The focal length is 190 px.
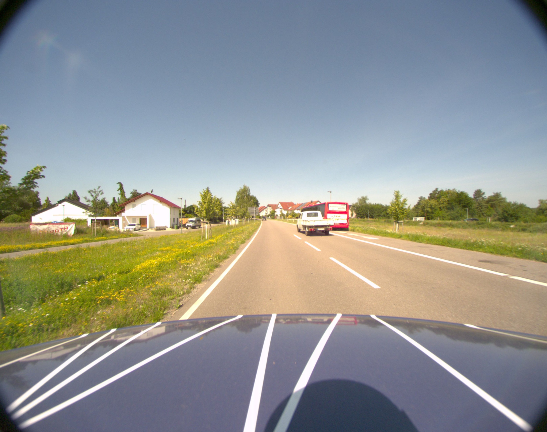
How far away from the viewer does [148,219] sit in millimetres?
42967

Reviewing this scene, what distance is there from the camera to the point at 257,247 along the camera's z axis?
35.3 feet

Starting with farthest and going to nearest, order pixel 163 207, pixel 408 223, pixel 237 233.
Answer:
pixel 408 223 > pixel 163 207 > pixel 237 233

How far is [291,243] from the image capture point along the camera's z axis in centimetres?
1161

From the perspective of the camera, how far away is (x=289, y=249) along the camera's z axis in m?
9.69

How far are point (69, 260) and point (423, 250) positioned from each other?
55.7ft

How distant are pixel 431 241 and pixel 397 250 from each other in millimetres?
3828

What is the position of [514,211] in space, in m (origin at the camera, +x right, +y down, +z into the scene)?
(69.53, -2.00, 55.63)

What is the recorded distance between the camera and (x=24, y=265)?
28.2 ft

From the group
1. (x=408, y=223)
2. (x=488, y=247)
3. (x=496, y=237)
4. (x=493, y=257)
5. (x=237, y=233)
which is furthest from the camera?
(x=408, y=223)

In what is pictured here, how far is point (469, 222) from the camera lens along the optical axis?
50.0 meters

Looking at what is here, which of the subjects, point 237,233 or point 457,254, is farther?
point 237,233

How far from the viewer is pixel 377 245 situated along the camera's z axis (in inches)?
412

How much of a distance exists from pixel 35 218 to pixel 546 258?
3734 inches

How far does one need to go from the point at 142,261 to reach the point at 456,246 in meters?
15.8

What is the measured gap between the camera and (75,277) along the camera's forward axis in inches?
274

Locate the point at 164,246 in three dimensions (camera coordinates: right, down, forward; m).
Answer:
(-8.45, 2.20, 14.74)

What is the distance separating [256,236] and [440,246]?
1203 centimetres

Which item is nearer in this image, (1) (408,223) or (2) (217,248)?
(2) (217,248)

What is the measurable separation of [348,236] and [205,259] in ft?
36.2

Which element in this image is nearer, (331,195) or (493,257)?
(493,257)

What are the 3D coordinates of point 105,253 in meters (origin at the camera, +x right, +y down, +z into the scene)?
(-9.73, 2.01, 11.04)

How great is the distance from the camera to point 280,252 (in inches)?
352
